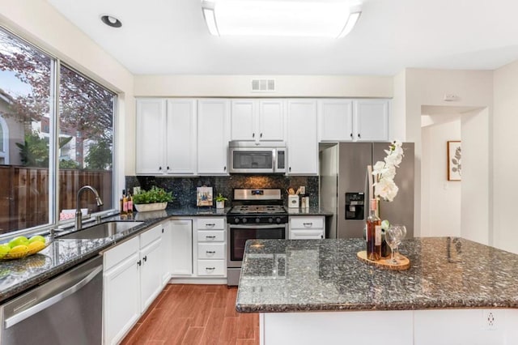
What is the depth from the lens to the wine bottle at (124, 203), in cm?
312.2
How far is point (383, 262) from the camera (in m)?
1.31
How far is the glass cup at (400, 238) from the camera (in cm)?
129.8
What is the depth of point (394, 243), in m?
1.29
